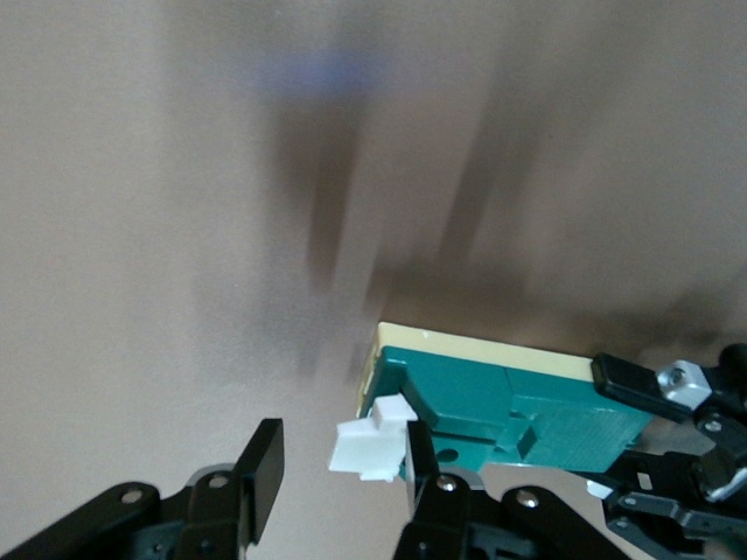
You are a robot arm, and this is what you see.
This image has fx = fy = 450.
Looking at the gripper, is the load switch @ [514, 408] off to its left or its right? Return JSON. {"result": "right"}
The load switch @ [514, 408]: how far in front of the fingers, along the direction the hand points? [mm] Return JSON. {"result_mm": 15}
